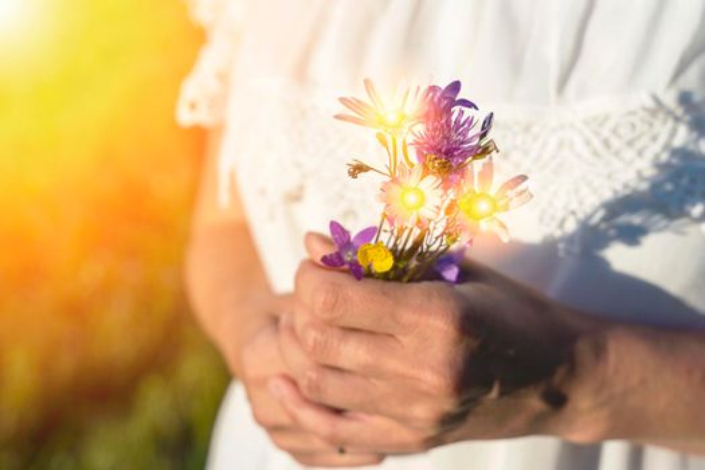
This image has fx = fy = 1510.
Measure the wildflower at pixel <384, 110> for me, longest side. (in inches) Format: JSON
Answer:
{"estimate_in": 1.2}
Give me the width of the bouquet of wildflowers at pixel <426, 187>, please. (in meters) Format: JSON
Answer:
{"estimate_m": 0.064}
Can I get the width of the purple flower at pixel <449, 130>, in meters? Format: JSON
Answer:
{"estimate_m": 0.033}
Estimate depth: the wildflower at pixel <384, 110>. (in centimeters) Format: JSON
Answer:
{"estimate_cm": 53.2}
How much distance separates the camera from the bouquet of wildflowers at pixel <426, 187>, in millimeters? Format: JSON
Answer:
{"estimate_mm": 534}
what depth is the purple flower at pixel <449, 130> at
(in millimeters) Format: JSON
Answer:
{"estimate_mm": 526}
